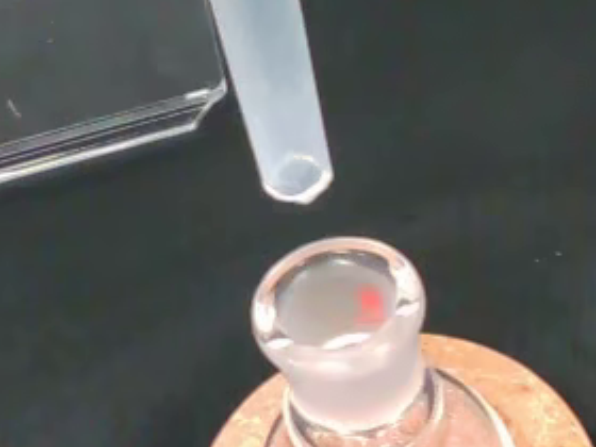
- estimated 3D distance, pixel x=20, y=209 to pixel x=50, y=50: 2.4 in.
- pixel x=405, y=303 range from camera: 7.7 in.
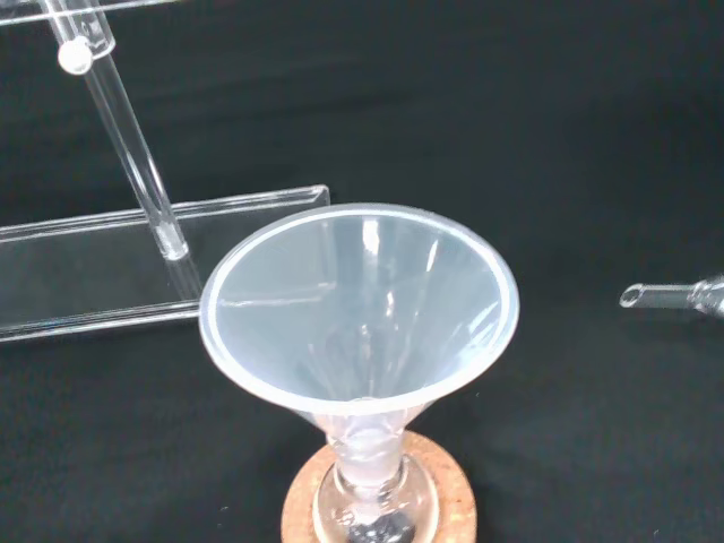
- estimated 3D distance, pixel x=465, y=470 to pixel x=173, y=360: 6.7 in.
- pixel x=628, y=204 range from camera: 17.1 in.
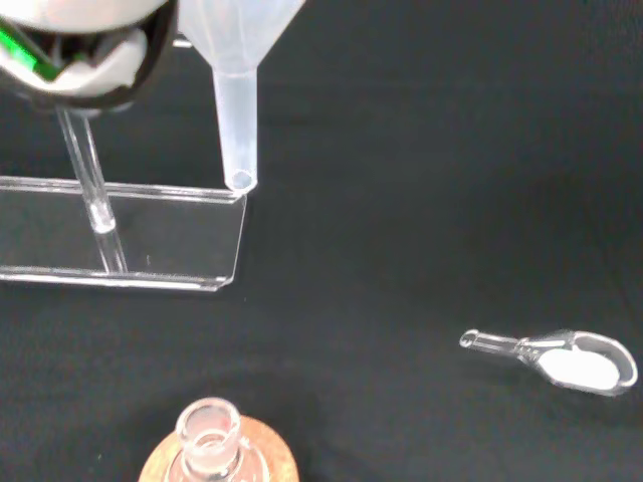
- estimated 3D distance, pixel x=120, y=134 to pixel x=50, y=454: 11.6 in.
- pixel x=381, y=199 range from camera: 19.7 in.
